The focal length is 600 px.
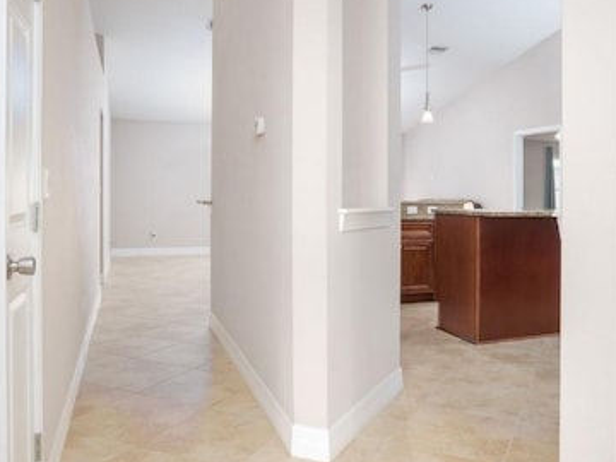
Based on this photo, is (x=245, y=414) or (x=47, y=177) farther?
(x=245, y=414)

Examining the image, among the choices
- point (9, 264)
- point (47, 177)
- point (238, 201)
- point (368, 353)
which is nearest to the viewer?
point (9, 264)

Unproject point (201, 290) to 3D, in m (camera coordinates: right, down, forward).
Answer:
(-1.24, 0.69, 7.22)

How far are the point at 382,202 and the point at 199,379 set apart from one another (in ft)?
4.99

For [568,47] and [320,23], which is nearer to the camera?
[568,47]

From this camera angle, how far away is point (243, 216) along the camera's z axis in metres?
3.41

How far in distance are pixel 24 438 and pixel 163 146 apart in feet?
32.9

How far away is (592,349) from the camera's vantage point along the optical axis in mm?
1859

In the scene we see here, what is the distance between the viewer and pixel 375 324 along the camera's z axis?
2.90m

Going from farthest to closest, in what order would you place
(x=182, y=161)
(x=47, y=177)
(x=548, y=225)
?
(x=182, y=161), (x=548, y=225), (x=47, y=177)

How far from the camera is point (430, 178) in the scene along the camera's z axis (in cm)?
1064

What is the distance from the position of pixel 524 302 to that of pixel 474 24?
4.20 metres

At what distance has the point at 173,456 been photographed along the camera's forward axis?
2.50 metres

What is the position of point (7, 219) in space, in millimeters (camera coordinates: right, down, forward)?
(-691, -28, 1442)

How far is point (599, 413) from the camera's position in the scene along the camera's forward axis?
6.08 ft

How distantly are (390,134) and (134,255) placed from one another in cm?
903

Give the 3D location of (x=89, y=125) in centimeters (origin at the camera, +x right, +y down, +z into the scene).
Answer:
(-165, -81, 467)

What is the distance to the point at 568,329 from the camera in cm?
191

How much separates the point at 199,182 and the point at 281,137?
9.12 meters

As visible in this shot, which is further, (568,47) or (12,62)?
(568,47)

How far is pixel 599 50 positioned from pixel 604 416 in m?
1.14

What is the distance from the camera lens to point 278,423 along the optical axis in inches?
108

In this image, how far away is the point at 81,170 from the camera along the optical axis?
3874 millimetres
